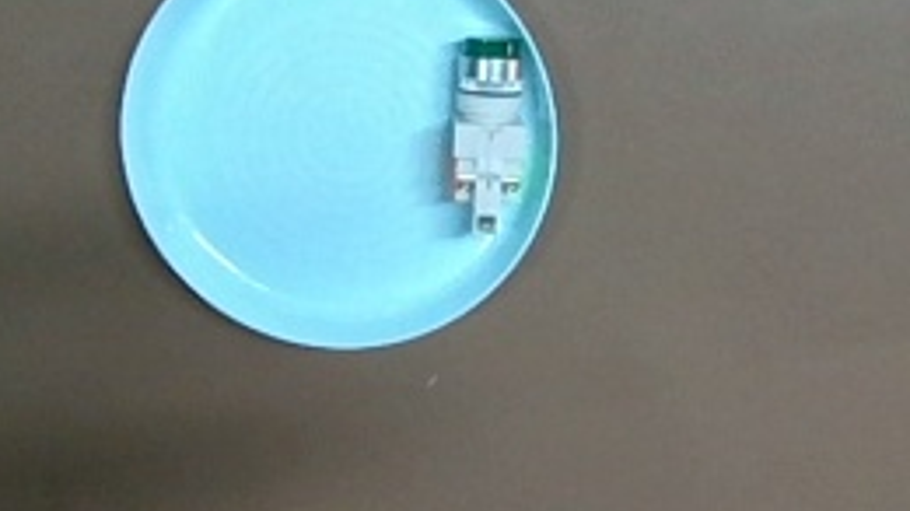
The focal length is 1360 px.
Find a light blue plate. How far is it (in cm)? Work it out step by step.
Position in the image: (285, 124)
Edges: (120, 134), (554, 134)
Size in the image = 554 − 120 = 434 px
Actual size ≈ 18.5 cm
Distance from the camera = focal length × actual size ÷ size in the image = 1360 × 18.5 ÷ 434 = 58.0 cm
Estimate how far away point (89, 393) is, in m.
0.617
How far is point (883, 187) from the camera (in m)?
0.609
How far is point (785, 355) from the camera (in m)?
0.627
